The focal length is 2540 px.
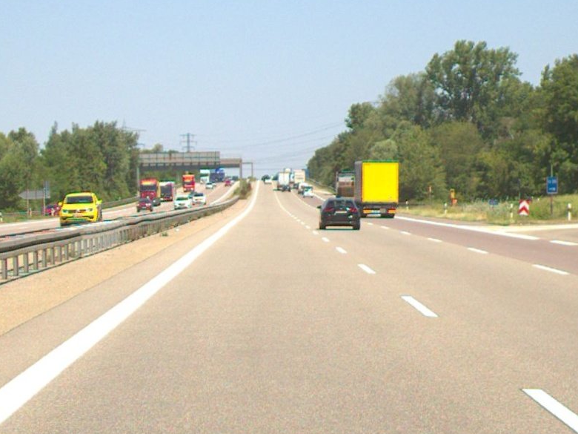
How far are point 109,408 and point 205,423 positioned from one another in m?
1.36

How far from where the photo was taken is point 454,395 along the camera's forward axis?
756 inches

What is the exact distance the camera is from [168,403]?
1818 cm

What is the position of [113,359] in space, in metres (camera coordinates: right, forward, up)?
(-1.59, 22.89, -1.27)

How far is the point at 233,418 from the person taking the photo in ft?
56.4

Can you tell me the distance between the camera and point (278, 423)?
16.8m

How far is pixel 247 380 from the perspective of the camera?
20541 millimetres

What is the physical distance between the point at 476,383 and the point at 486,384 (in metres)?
0.18

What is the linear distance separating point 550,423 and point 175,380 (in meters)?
4.46

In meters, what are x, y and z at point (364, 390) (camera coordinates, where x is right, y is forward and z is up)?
(0.58, 19.57, -1.33)

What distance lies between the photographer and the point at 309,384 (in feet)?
65.6

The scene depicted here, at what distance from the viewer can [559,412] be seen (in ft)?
58.1

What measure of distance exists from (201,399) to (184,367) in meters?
3.20

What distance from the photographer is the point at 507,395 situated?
62.9 ft

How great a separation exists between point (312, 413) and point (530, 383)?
3.38 m

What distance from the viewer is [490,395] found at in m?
19.2

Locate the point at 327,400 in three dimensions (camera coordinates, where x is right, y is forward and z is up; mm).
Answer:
(282, 18689, -1338)
